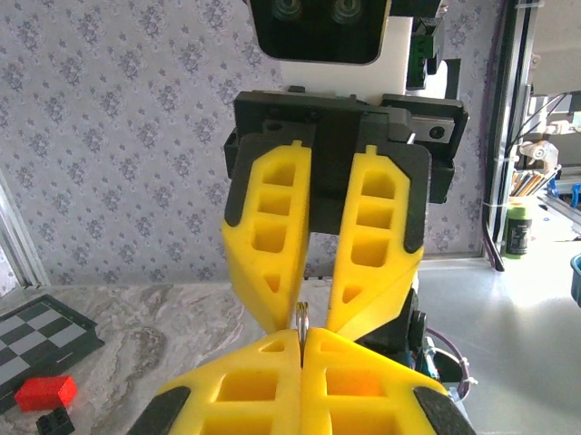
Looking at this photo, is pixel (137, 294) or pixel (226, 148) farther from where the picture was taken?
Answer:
Pixel (137, 294)
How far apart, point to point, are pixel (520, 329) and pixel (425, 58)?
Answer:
About 47.8 cm
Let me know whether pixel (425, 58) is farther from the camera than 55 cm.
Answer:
No
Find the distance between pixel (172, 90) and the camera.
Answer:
About 66.2 cm
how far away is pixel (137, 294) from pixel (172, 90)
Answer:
About 40.4 cm
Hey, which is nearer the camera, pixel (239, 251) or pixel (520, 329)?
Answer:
Pixel (239, 251)
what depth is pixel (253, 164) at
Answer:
About 12.4 cm
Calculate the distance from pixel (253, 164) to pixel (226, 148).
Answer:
About 4.4 cm
